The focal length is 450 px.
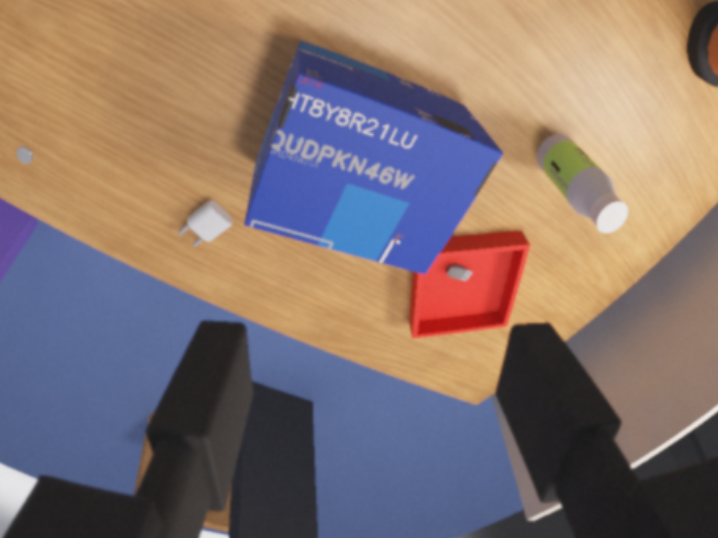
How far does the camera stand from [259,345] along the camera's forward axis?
76.20 inches

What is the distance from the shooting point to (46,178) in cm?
35.6

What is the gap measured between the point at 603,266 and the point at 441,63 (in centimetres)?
34.4

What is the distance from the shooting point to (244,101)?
0.338 m

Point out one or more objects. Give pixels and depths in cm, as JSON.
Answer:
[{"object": "plug", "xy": [208, 222], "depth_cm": 39.4}, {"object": "tray", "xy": [471, 294], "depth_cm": 51.2}, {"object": "box", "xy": [367, 162], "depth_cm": 28.6}, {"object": "coin", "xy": [24, 154], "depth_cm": 33.4}, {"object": "bottle", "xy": [581, 183], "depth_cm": 33.4}]

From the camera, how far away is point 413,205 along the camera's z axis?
31.2cm

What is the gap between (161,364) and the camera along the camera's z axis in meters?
1.985

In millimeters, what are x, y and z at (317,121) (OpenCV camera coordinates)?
(-25, -89, 263)

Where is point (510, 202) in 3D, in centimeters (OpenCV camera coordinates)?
(15.3, -6.5, 43.3)

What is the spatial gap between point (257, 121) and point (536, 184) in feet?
0.897

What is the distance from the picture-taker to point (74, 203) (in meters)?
0.380

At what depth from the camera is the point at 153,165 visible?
1.199ft

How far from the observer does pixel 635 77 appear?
34.9cm
